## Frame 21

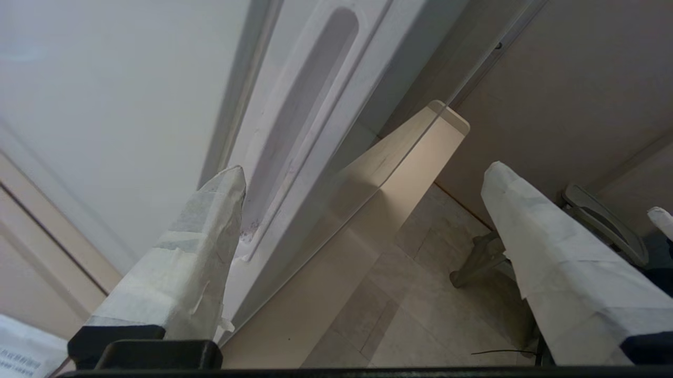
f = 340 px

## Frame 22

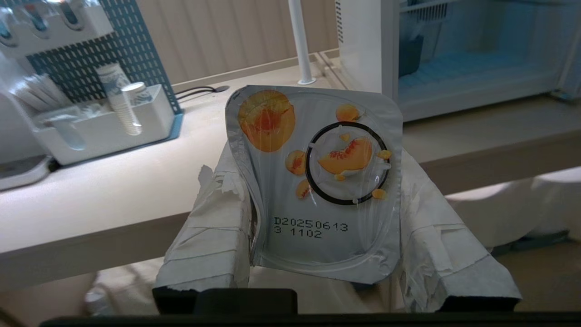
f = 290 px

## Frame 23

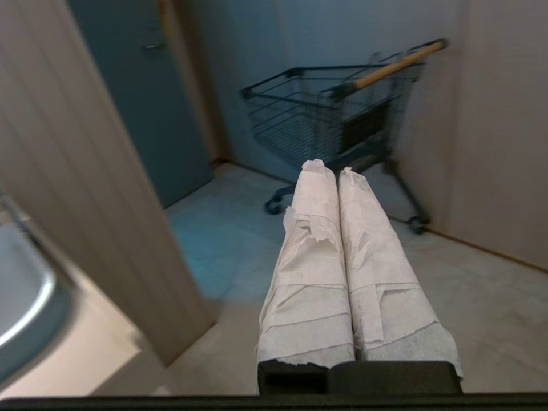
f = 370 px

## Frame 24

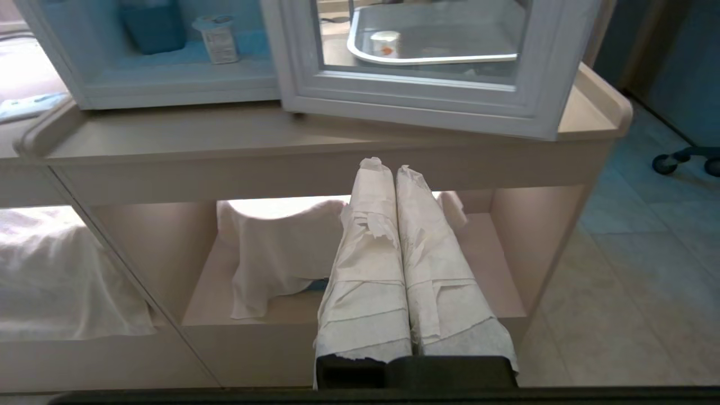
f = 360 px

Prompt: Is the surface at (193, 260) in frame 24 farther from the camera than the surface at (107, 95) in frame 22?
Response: Yes.

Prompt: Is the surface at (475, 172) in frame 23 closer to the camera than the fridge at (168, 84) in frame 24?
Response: No.

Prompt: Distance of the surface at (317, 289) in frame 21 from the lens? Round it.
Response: 0.4 m.

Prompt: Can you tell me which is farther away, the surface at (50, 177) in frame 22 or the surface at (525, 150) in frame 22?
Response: The surface at (50, 177) in frame 22.

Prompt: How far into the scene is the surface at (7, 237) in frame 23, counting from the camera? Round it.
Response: 0.8 m.

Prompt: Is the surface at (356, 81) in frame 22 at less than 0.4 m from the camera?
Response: No.

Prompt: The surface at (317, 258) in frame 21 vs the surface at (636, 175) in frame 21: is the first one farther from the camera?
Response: No.

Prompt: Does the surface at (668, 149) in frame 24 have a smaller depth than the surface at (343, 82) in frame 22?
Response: No.

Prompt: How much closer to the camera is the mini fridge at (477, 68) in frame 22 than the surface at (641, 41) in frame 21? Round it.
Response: 0.6 m.

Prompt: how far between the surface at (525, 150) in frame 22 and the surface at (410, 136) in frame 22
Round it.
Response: 0.2 m.

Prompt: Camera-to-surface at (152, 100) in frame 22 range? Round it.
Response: 0.7 m.

